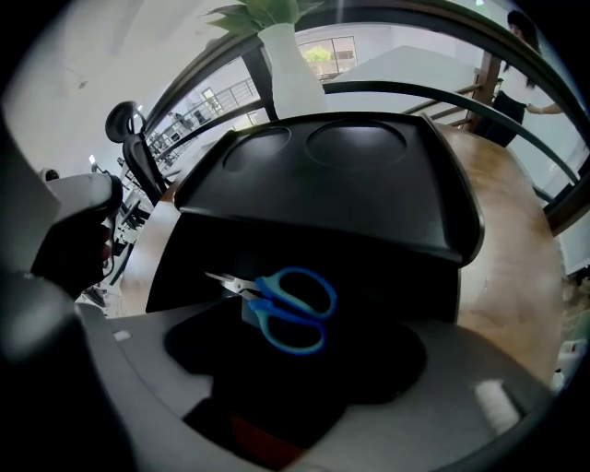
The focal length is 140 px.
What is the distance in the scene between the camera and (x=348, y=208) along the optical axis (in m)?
0.079

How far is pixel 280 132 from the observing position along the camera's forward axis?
140 millimetres

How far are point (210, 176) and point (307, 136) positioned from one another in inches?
4.48

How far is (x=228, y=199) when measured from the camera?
114 mm

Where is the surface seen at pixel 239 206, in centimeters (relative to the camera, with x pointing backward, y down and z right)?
(-10.6, -1.9, -4.1)

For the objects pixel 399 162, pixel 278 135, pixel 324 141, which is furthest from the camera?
pixel 278 135

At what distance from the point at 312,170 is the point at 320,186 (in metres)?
0.018

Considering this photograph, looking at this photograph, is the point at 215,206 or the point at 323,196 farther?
the point at 215,206

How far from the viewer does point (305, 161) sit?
10.5 cm

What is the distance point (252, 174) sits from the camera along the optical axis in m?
0.120

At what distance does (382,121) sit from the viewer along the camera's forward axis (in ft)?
0.336

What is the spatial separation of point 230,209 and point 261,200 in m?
0.029

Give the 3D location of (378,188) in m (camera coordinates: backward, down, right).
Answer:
(-0.077, -0.027, 0.055)

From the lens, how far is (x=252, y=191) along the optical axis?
0.360ft

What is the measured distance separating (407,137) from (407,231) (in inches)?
3.65

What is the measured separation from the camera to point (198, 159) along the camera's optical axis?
1.358 feet

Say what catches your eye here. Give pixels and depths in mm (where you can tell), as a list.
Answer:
- scissors (282, 309)
- container (369, 198): 77 mm

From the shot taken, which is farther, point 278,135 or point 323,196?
point 278,135
